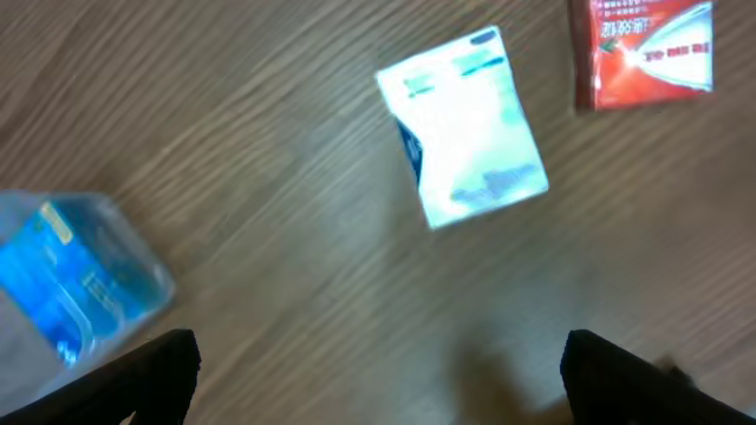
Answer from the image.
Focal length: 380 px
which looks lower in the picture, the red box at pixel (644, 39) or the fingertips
the fingertips

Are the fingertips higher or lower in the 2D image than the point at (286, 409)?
higher

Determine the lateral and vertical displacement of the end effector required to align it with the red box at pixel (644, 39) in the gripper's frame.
right: 0.17 m, up: 0.07 m

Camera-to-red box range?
approximately 0.24 m

